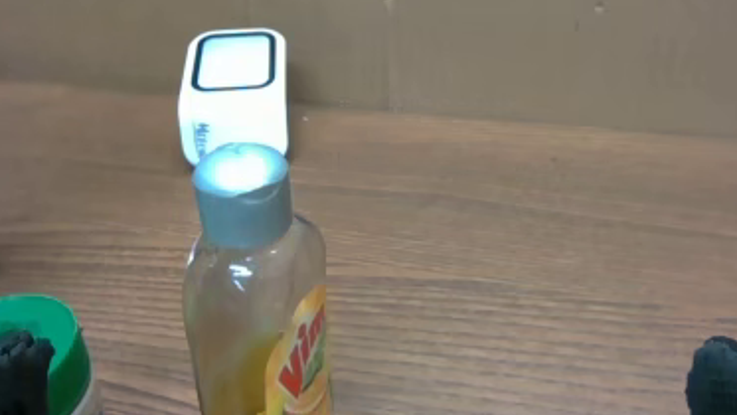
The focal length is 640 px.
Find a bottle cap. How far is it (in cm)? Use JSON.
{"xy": [242, 170], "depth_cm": 20.6}
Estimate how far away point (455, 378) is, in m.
0.335
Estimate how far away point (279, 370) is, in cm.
22.1
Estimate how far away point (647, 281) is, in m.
0.405
